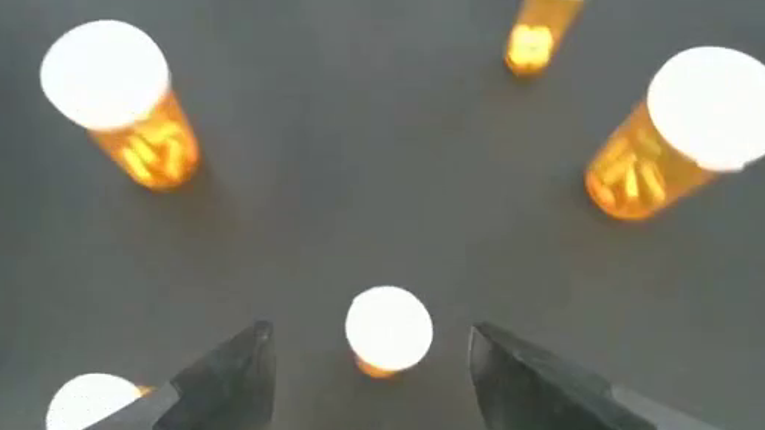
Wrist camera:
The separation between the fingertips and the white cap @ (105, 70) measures one hundred fifty-eight millimetres.
